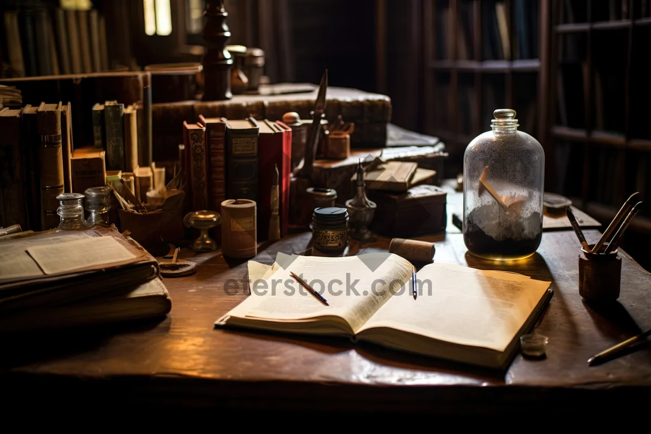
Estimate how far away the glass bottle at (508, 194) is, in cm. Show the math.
Opposite edges: (505, 109), (500, 260)
Actual span ~ 36.4 cm
Span in the image = sqrt((505 - 500)**2 + (260 - 109)**2) = 151 px
Focal length ~ 640 px
Depth = focal length * actual span / span in the image = 640 * 36.4 / 151 = 154.3 cm
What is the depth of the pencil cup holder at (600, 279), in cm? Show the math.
Opposite edges: (600, 253), (600, 303)
Actual span ~ 10.0 cm
Span in the image = 303 - 253 = 50 px
Depth = focal length * actual span / span in the image = 640 * 10.0 / 50 = 128.0 cm
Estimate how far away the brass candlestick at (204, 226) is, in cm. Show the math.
Opposite edges: (202, 210), (202, 251)
Actual span ~ 10.8 cm
Span in the image = 251 - 210 = 41 px
Depth = focal length * actual span / span in the image = 640 * 10.8 / 41 = 168.6 cm
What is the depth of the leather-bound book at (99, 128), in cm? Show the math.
Opposite edges: (97, 103), (99, 147)
Actual span ~ 12.7 cm
Span in the image = sqrt((99 - 97)**2 + (147 - 103)**2) = 44 px
Depth = focal length * actual span / span in the image = 640 * 12.7 / 44 = 184.7 cm
